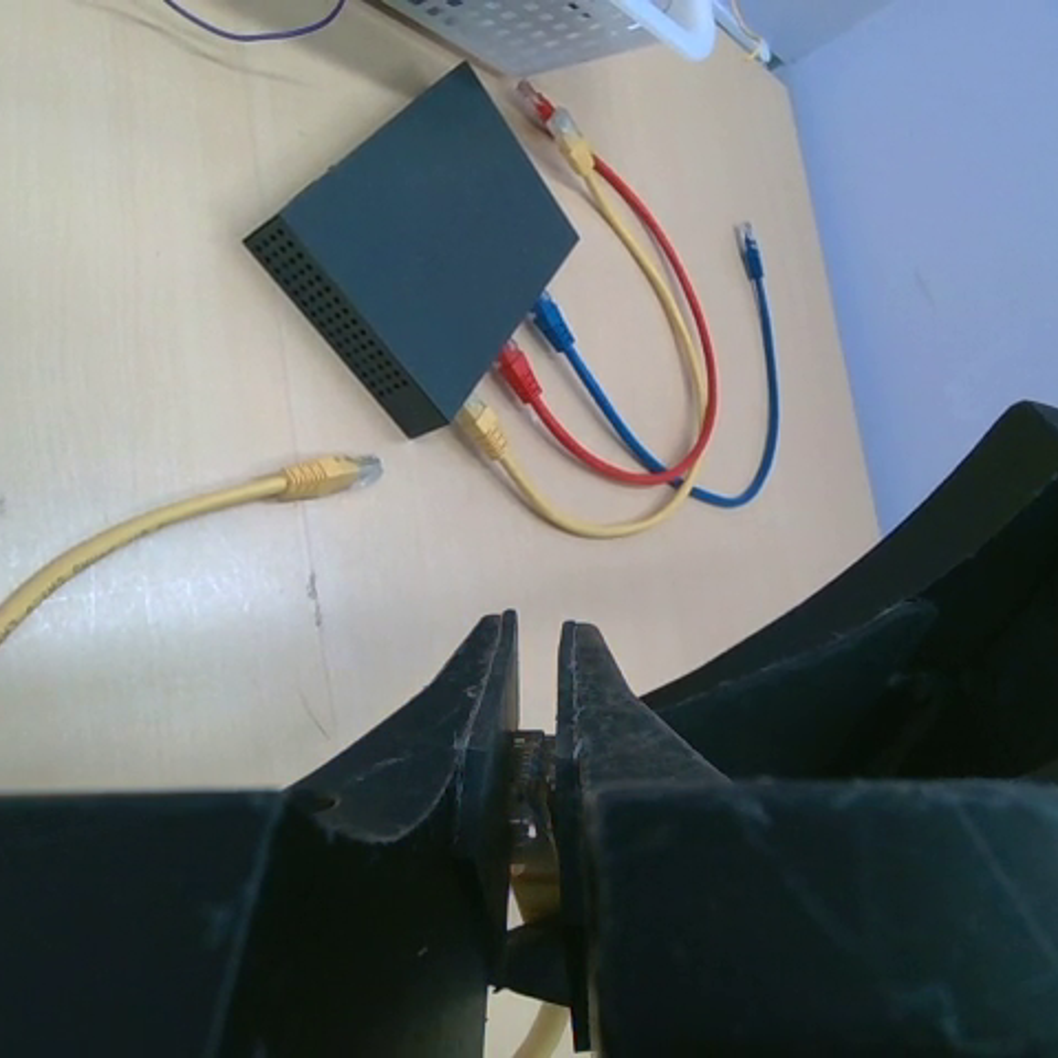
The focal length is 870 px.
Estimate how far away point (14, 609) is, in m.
0.23
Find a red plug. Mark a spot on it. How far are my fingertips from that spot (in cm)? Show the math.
Where the fingertips would meet: pixel (541, 635), depth: about 14.9 cm
Red plug: pixel (516, 373), depth: about 40.1 cm
Ahead = object depth - fingertip depth = 40.1 - 14.9 = 25.2 cm
Right of the fingertips: about -2.1 cm
Down from the fingertips: about -9.4 cm
Straight-line distance = sqrt(ahead^2 + right^2 + down^2) = sqrt(25.2^2 + (-2.1)^2 + (-9.4)^2) = 27.0 cm
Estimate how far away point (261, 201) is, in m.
0.33
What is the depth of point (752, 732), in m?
0.16
